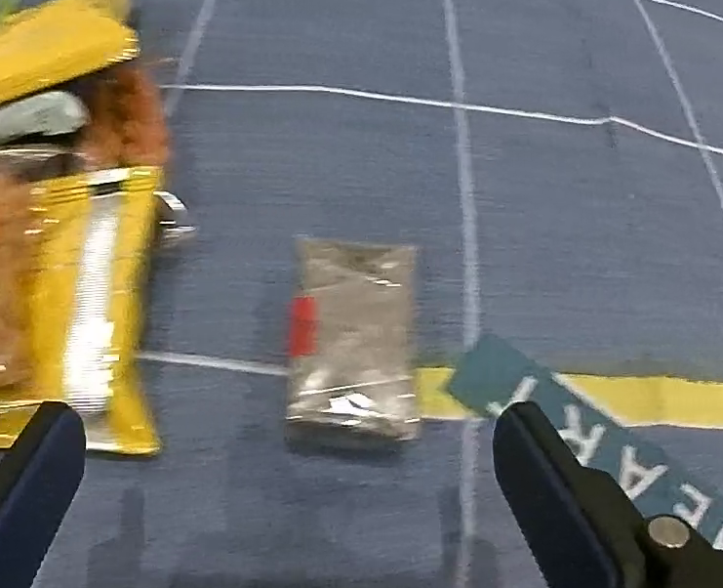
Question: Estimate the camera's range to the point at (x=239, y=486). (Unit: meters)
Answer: 0.169 m.

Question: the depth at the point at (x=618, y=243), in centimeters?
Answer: 22.0 cm.

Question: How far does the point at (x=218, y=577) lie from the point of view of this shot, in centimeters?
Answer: 15.6 cm.

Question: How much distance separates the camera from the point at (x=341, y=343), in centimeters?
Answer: 16.6 cm.

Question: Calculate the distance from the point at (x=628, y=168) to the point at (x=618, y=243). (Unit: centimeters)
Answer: 4.2 cm.

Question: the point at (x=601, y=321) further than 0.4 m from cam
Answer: No.

